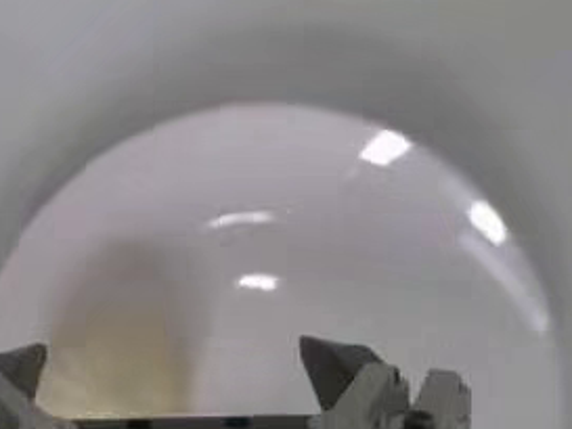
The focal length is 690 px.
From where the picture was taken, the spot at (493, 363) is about 40.8 cm away.
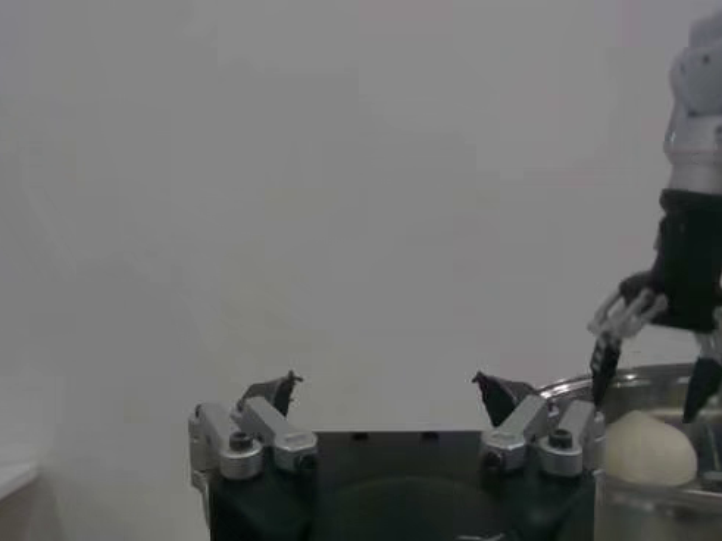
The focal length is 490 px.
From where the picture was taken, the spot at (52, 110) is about 62.2 cm away.
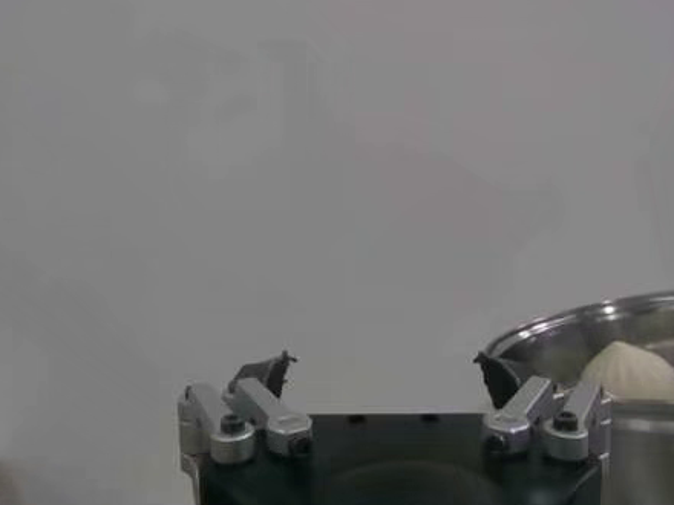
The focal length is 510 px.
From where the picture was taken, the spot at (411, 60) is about 59.9 cm away.
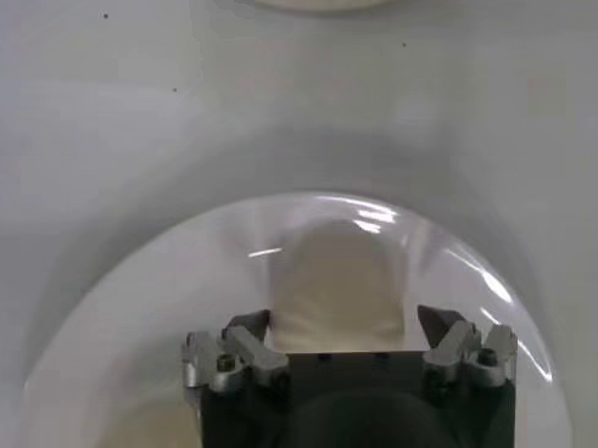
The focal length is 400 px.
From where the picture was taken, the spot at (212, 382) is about 14.7 cm away.
